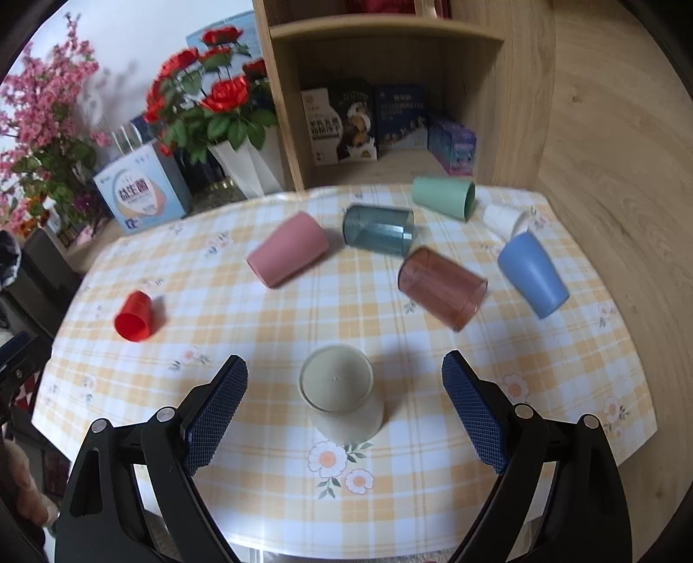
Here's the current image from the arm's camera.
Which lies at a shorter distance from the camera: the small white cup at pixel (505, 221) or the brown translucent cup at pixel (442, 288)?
Closer: the brown translucent cup

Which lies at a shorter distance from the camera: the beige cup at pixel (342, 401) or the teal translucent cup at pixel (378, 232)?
Closer: the beige cup

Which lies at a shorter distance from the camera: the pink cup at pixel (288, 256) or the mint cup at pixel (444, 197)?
Closer: the pink cup

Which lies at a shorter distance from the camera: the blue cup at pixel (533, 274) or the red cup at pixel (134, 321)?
Closer: the blue cup

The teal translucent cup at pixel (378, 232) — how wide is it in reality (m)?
Probably around 0.068m.

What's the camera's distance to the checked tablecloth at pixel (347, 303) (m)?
I'd estimate 0.348m.

